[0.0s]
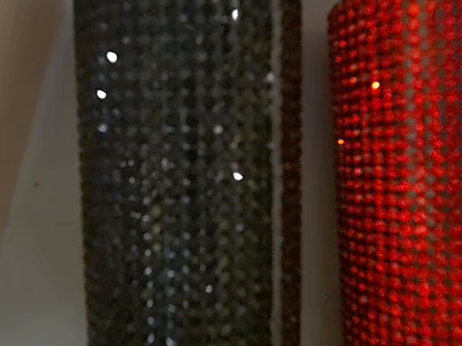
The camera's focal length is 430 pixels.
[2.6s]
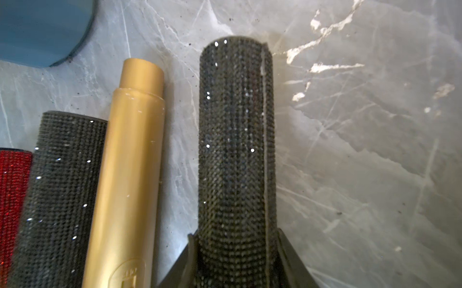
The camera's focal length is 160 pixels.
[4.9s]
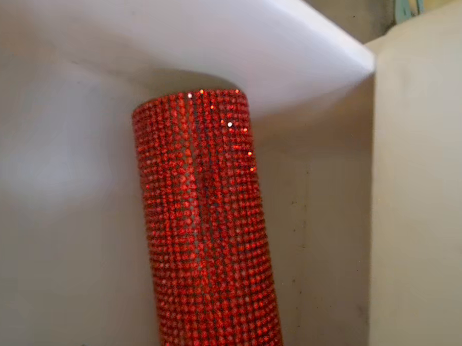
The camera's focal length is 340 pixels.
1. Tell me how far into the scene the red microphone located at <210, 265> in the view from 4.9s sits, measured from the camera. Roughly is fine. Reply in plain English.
Depth: 10 cm.
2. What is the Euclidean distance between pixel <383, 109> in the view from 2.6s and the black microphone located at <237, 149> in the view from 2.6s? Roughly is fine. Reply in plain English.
My estimate is 9 cm.
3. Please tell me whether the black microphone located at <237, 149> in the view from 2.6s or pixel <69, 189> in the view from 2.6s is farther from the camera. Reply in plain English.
Pixel <69, 189> in the view from 2.6s, by depth.
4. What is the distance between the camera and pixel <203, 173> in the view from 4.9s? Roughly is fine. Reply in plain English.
Approximately 10 cm.
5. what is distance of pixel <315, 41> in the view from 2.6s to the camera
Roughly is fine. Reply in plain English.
Close to 11 cm.
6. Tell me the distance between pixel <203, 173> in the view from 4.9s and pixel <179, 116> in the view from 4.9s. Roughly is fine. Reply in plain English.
It's about 2 cm.
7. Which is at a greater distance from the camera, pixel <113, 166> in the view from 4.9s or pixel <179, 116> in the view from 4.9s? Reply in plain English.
The more distant is pixel <113, 166> in the view from 4.9s.
